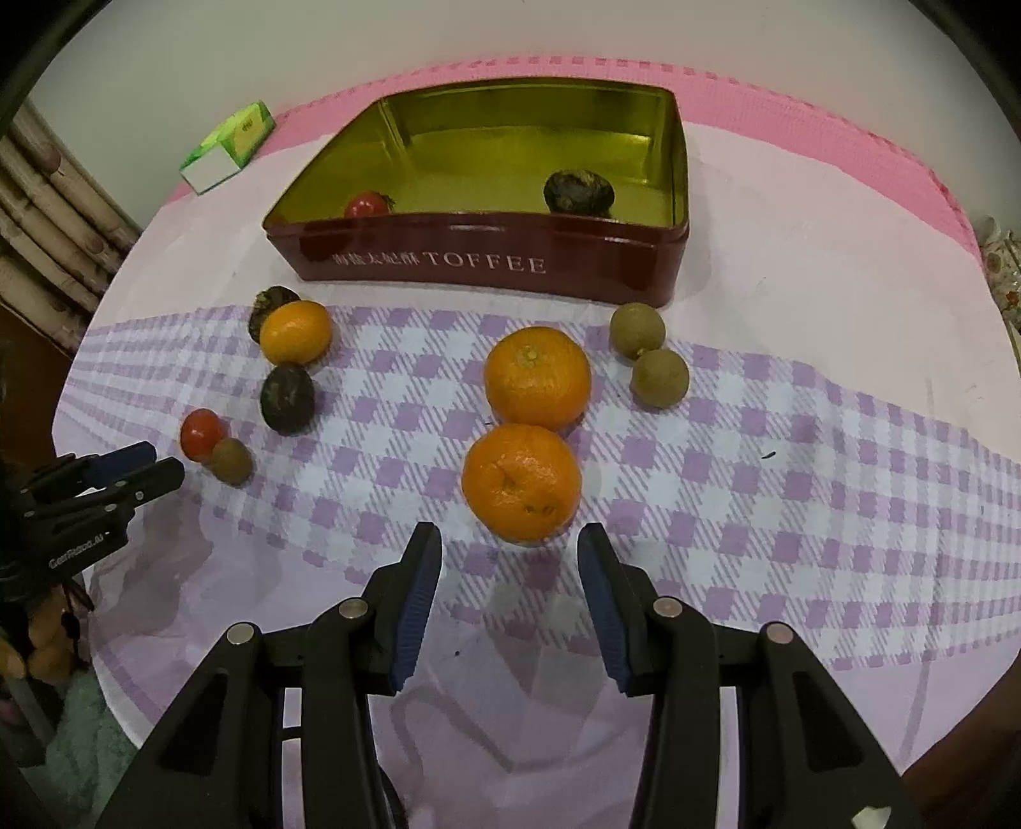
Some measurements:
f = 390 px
(1) If the dark wrinkled round fruit near x=288, y=393 and the orange near x=522, y=476 traded places, would the dark wrinkled round fruit near x=288, y=393 then be on the right or left of the orange near x=522, y=476 in the photo?
Solution: right
(2) Turning the picture a quarter turn clockwise, is the orange near x=522, y=476 then below or above the dark wrinkled round fruit near x=288, y=393?
Solution: below
